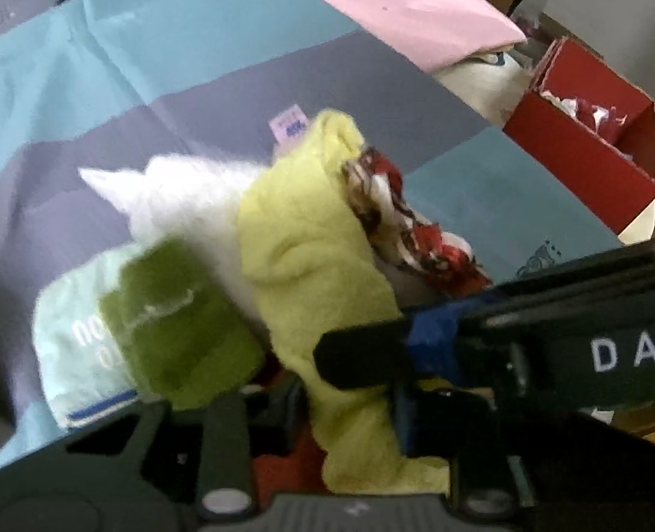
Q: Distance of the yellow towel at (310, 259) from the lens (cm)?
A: Close to 13.8 cm.
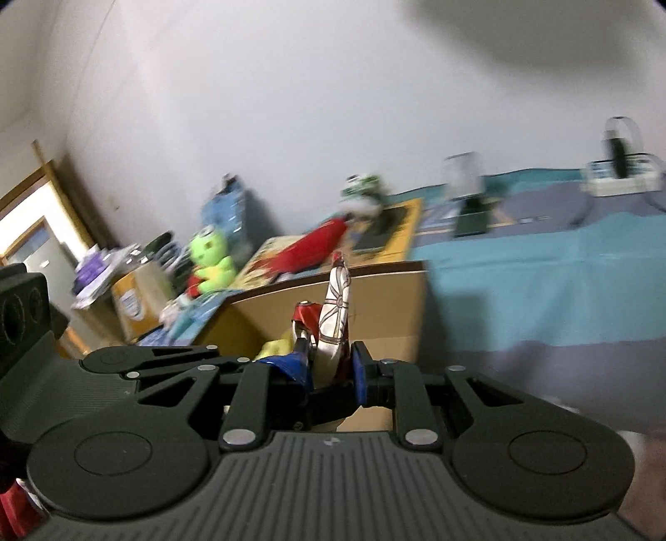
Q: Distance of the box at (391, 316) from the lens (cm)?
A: Close to 38.4 cm.
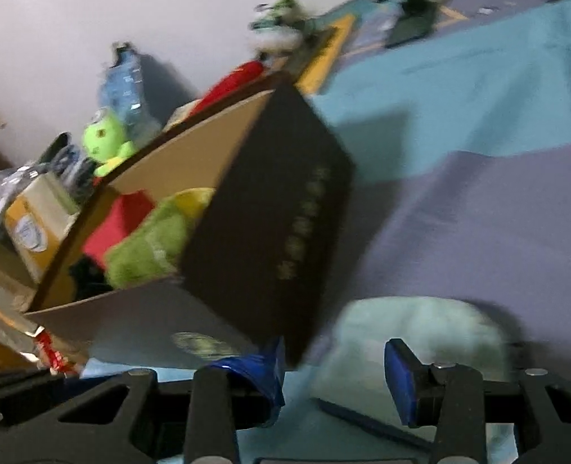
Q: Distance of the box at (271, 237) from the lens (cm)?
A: Close to 26.7 cm.
